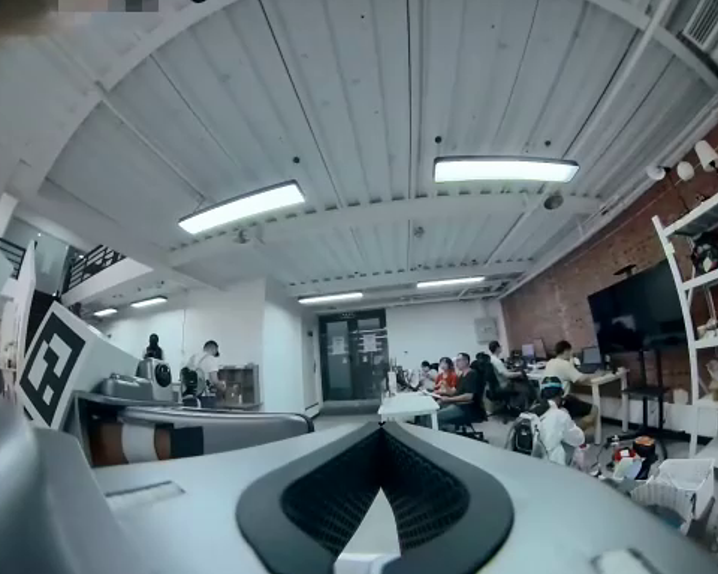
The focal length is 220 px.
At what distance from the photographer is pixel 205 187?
201.5cm

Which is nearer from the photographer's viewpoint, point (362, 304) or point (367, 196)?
point (367, 196)

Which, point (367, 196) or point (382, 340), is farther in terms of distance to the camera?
point (382, 340)

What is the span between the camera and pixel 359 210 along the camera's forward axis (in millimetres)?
2457

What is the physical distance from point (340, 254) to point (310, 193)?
1386 millimetres

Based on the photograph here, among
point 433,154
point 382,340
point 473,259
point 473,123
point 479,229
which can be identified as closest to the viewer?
point 473,123

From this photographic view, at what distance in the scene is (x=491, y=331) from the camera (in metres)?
4.156

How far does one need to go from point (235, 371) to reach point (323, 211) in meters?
2.962

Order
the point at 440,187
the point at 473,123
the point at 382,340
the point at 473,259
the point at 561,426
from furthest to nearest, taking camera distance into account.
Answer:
the point at 382,340 > the point at 473,259 > the point at 440,187 > the point at 473,123 > the point at 561,426

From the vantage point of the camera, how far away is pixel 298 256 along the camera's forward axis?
3549 millimetres

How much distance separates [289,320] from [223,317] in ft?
4.174

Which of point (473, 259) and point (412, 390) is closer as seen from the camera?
point (412, 390)

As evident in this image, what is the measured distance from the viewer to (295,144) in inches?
67.80

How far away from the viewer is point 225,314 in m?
3.930

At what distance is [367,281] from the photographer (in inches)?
173.15

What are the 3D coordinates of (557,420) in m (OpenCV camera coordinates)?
(1.488, 0.979, 1.139)

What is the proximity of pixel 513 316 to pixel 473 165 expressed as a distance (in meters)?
4.036

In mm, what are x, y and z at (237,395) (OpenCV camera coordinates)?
(-2083, 1742, 3328)

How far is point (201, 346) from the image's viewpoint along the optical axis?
383.8 cm

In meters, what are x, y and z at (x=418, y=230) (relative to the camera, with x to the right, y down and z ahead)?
(0.782, -0.769, 2.976)

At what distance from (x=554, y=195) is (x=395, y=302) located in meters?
3.377

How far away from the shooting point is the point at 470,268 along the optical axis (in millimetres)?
4069

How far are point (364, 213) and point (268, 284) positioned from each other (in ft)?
8.019
